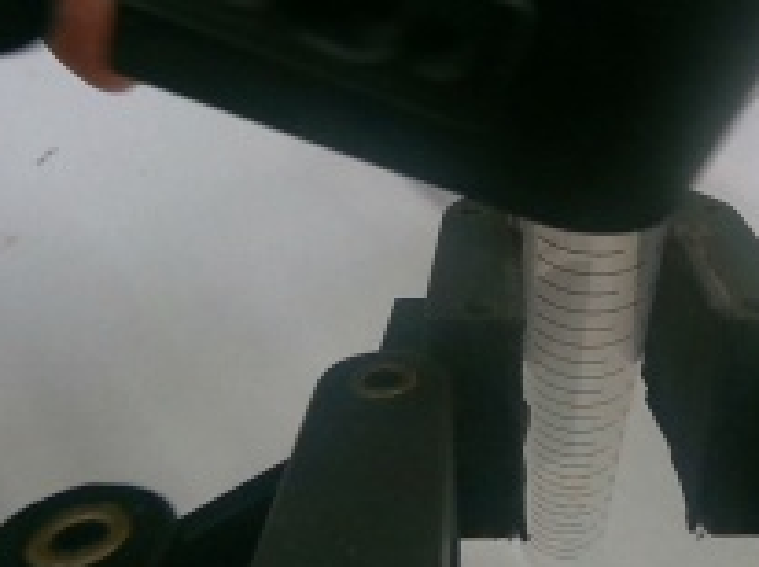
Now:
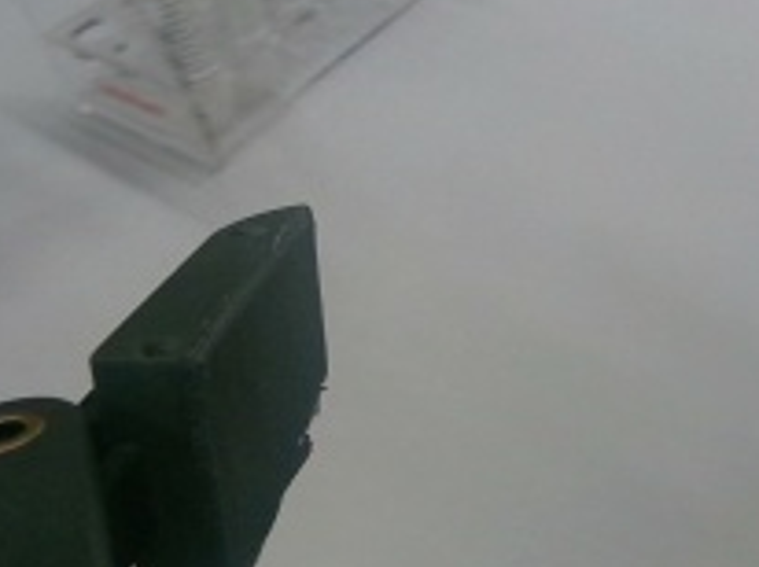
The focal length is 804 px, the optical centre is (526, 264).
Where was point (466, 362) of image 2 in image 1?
out of view
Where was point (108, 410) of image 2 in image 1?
on the gripper
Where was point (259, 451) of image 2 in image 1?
on the gripper
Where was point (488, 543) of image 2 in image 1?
out of view
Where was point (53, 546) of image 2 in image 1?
on the gripper
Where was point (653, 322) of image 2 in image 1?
out of view
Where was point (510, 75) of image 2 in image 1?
out of view
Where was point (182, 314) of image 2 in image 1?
on the gripper
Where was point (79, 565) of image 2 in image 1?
on the gripper
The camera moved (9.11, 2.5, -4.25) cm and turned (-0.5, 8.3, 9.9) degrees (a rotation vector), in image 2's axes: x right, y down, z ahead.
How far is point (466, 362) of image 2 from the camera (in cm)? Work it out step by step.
In image 1: out of view, so can't triangulate
Estimated depth ≈ 22.7 cm
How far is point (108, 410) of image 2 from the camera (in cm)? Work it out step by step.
In image 1: it moves with the camera, so can't triangulate
Estimated depth ≈ 7.0 cm
